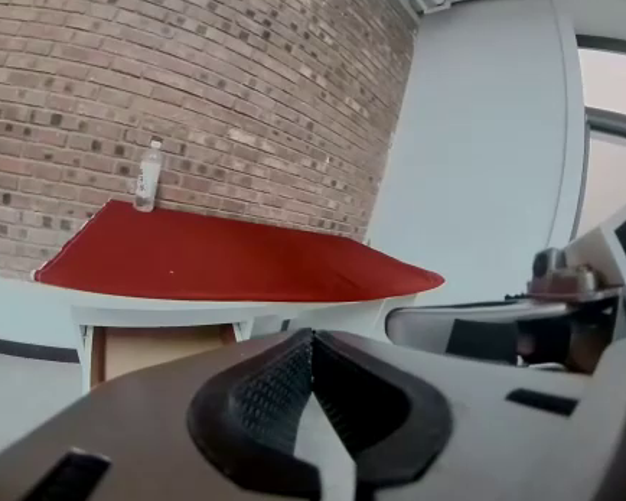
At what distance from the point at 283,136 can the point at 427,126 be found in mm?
968

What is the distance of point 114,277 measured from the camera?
0.248 metres

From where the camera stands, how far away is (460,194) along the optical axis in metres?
1.055

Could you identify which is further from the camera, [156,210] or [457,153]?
[457,153]

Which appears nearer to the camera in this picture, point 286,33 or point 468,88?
point 286,33

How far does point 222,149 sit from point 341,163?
66.0cm

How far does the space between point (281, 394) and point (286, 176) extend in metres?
1.002

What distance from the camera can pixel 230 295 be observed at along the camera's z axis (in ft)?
1.086

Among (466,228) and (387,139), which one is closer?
(466,228)

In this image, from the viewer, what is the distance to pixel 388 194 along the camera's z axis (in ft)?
4.598

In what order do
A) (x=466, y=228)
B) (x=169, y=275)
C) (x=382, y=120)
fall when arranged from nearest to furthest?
(x=169, y=275) < (x=466, y=228) < (x=382, y=120)

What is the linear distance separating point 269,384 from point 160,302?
10.22 inches

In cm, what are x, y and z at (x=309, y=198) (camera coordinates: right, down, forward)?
(-1.9, -27.2, 111.8)

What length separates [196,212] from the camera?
0.804 metres

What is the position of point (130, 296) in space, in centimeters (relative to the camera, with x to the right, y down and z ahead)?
(-23.4, 6.6, 23.3)

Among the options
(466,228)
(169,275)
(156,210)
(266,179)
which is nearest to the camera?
(169,275)

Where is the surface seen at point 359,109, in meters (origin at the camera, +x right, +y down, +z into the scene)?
(0.279, -0.817, 1.094)

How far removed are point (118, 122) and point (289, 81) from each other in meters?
0.716

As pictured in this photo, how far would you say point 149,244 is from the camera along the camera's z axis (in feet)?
1.283

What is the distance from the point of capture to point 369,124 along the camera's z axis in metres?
1.185

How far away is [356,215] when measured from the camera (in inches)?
55.16

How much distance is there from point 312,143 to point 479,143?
0.945 m

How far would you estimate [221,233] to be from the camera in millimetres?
650
